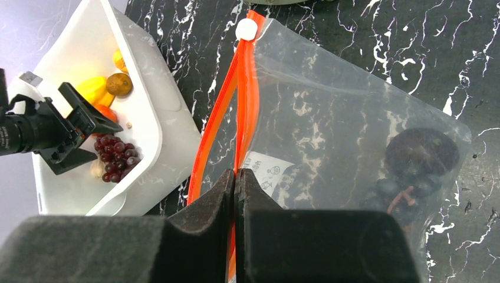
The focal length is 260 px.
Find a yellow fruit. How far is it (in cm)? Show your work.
Location: (91, 88)
Opposite edges: (88, 79), (100, 104)
Size in the image = √((100 − 88)² + (104 − 79)²) = 28 px
Actual size ≈ 6.7 cm
Distance = focal length × actual size / size in the image = 260 × 6.7 / 28 = 62.2 cm
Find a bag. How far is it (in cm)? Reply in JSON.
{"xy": [344, 144], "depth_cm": 37.1}
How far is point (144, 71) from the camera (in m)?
0.41
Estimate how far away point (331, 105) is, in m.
0.39
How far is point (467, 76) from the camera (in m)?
0.29
